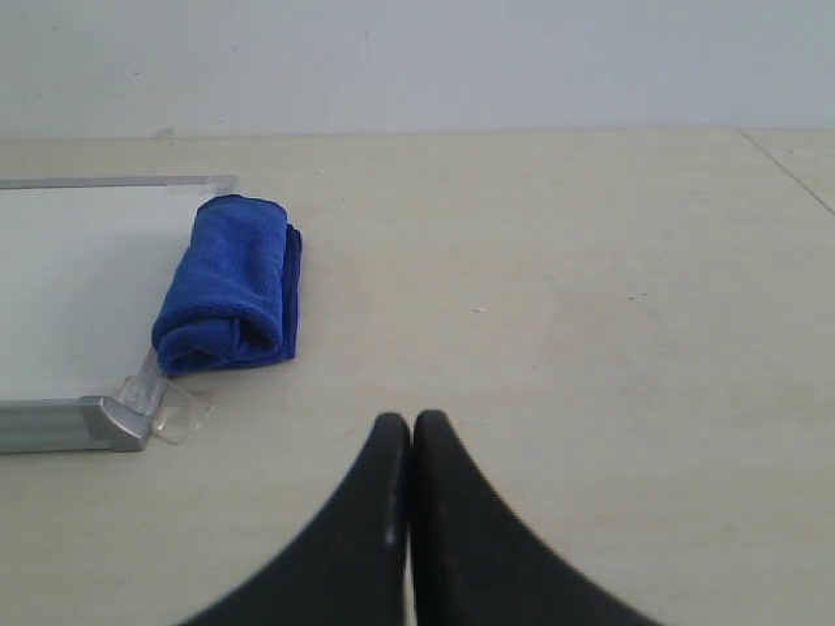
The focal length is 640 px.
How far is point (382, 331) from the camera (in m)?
0.406
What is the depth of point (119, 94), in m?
0.625
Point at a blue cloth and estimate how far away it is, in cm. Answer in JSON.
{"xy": [230, 307], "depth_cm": 35.7}
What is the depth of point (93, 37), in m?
0.592
